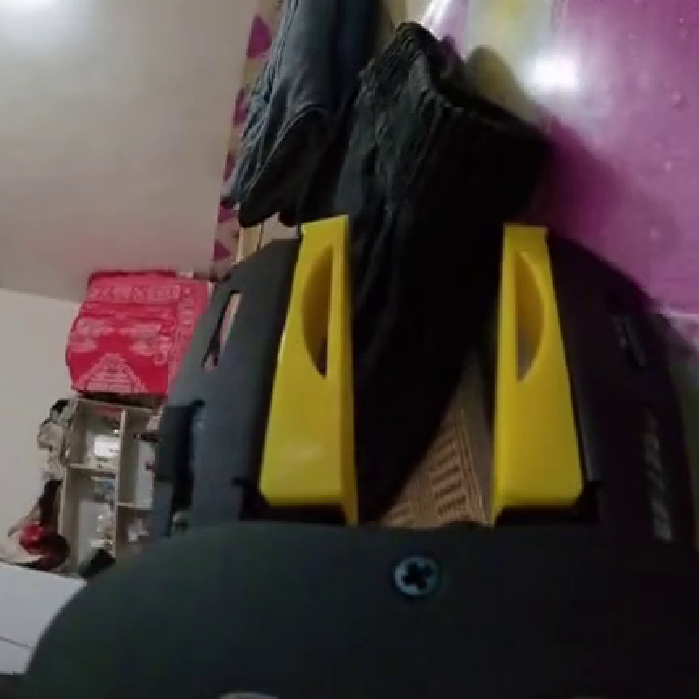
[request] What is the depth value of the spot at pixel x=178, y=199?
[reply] The camera is 289.6 centimetres from the spot at pixel x=178, y=199.
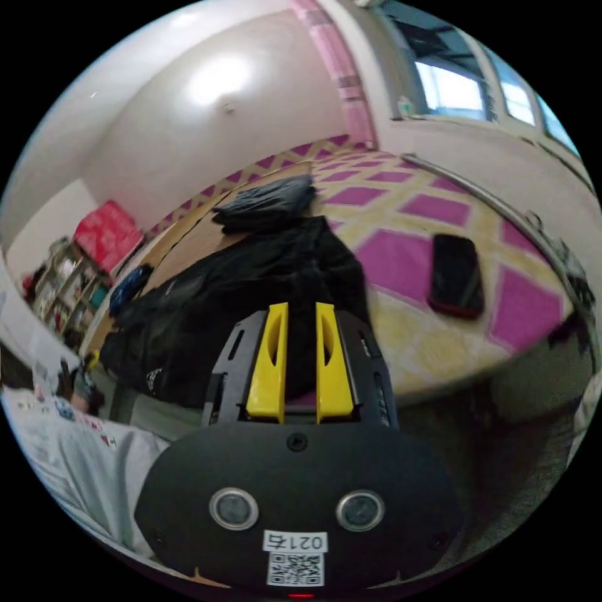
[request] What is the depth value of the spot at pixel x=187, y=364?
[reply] The camera is 28.8 centimetres from the spot at pixel x=187, y=364.
